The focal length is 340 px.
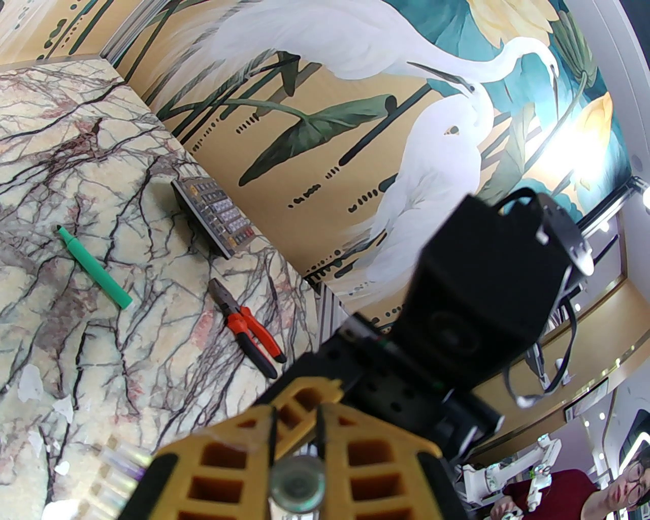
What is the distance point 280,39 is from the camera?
1.816ft

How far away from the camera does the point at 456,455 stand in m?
0.108

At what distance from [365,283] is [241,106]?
481mm

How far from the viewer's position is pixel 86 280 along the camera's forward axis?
301 mm

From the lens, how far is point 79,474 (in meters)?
0.180

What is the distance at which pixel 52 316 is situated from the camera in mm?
246

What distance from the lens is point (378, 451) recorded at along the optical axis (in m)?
0.068

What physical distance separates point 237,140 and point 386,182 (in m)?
0.315

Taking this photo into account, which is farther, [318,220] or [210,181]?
[318,220]

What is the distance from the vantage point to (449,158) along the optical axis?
2.061ft

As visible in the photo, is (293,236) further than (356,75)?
Yes

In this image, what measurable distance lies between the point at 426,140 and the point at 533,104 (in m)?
0.287

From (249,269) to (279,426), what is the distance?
0.454 m

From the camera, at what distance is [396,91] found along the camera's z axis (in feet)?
1.903

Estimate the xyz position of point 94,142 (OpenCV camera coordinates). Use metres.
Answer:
(-0.290, -0.155, 0.408)

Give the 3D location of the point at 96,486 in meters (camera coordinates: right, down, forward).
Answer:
(-0.163, 0.195, 0.184)

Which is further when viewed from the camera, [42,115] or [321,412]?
[42,115]

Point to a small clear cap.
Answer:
(297, 483)
